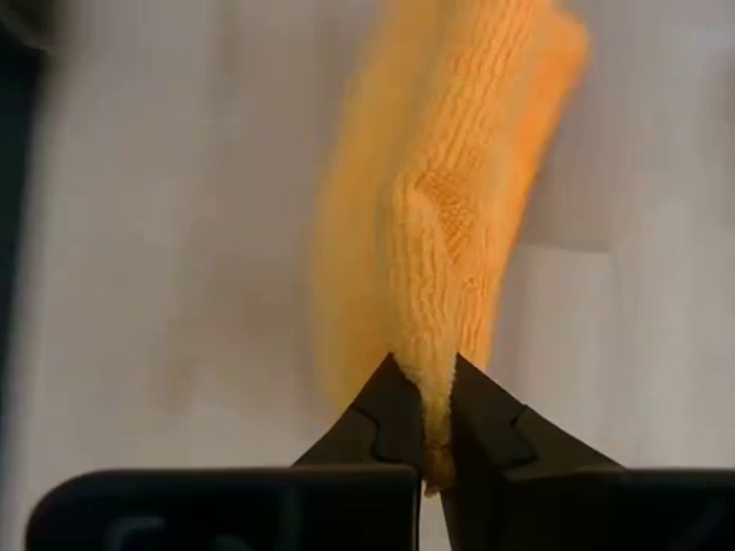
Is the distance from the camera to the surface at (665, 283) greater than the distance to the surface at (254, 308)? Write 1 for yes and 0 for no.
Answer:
1
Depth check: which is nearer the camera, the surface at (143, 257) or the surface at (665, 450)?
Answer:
Looks like the surface at (143, 257).
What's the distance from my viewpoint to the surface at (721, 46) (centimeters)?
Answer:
About 24.8 cm from the camera.
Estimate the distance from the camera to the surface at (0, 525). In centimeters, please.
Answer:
That's 17.9 cm.
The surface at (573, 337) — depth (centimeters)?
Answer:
Maybe 22.8 cm.
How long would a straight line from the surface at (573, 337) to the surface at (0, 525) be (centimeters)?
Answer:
23.9 cm
